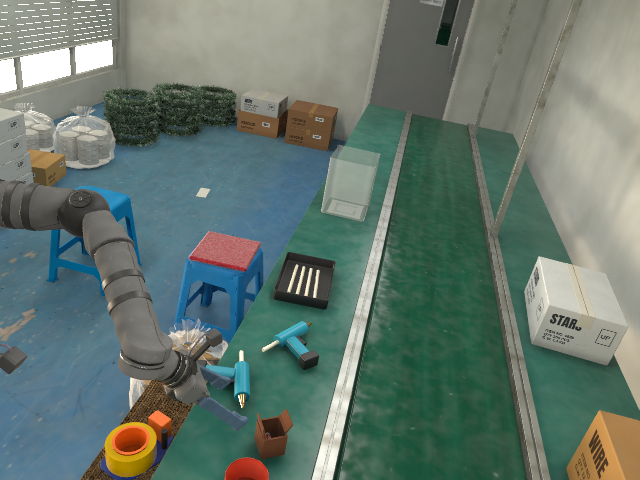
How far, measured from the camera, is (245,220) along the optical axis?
12.433 ft

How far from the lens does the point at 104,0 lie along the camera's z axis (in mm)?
5352

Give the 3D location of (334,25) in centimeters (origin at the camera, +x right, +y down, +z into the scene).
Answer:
(14.7, -217.7, 532.8)

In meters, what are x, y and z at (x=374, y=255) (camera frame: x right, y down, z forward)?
(0.212, 0.060, 2.044)

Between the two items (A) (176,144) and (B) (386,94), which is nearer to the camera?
(A) (176,144)

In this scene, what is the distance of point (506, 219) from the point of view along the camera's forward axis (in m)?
2.61

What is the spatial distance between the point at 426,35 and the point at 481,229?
339.5 cm

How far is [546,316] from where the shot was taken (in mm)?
1654

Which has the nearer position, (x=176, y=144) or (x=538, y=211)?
(x=538, y=211)

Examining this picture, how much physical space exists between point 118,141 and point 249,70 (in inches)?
69.40

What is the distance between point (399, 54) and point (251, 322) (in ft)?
14.52

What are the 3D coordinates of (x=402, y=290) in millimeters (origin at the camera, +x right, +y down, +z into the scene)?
(295, 180, 1875)

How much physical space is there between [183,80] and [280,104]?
1298mm

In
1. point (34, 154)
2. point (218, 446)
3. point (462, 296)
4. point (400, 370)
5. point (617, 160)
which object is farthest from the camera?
point (34, 154)

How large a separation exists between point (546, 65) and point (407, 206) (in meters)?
2.65

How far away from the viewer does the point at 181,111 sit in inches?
210.57

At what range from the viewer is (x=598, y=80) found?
9.907 ft

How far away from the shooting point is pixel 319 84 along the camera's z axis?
5620 mm

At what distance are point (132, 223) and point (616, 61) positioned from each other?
9.069ft

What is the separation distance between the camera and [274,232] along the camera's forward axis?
3699 mm

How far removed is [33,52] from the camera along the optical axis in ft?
14.92

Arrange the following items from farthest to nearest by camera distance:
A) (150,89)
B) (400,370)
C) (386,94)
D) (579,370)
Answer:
(150,89) > (386,94) > (579,370) > (400,370)
